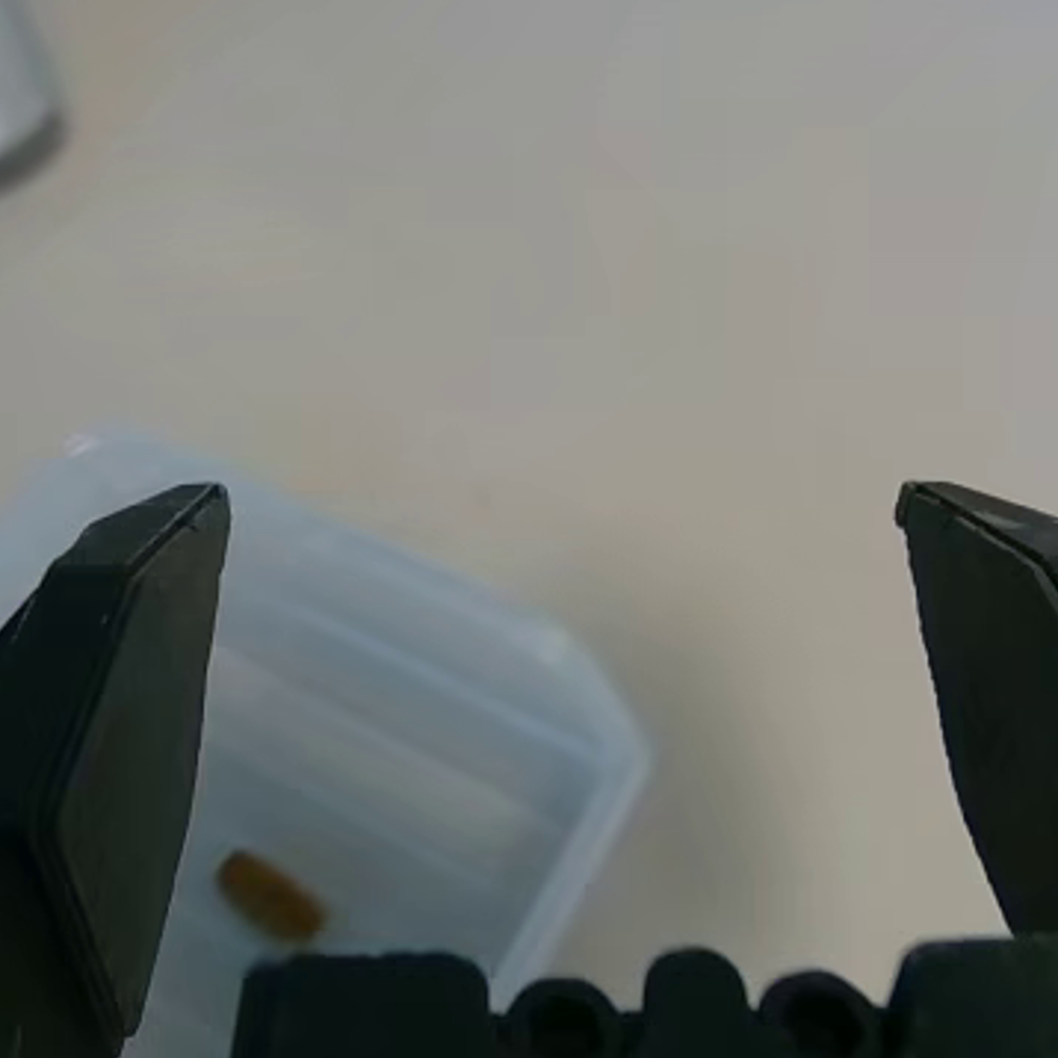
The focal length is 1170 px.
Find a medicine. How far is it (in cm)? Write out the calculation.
Location: (255, 893)
Endpoints: (223, 865), (314, 936)
Apparent size = √((314 - 223)² + (936 - 865)²) = 115 px
Actual size ≈ 2.0 cm
Depth = focal length × actual size / apparent size = 1170 × 2.0 / 115 = 20.3 cm
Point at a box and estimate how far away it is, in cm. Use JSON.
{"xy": [429, 695], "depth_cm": 21.0}
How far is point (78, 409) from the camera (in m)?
0.27
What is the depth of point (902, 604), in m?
0.21
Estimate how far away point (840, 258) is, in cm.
27.0
